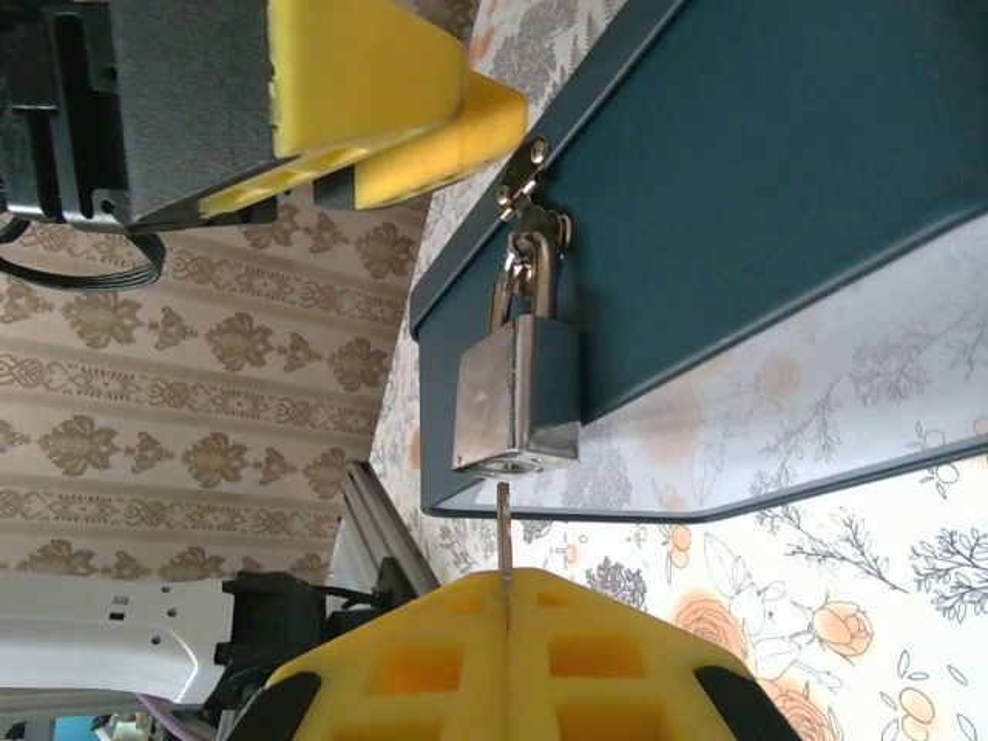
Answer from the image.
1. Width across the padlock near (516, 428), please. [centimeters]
2.3 cm
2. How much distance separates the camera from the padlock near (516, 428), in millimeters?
102 mm
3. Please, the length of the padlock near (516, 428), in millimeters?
51 mm
